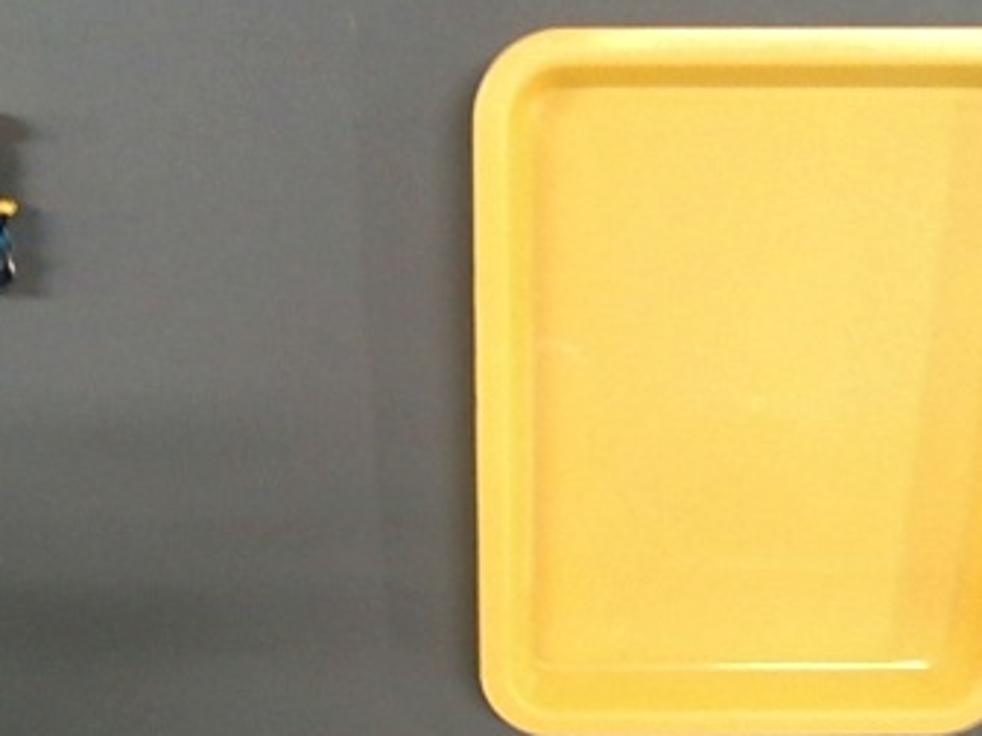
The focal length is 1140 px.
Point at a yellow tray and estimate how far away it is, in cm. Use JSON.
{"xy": [784, 258], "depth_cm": 51.5}
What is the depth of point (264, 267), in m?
0.52
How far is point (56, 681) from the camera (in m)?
0.60
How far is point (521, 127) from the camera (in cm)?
48.4
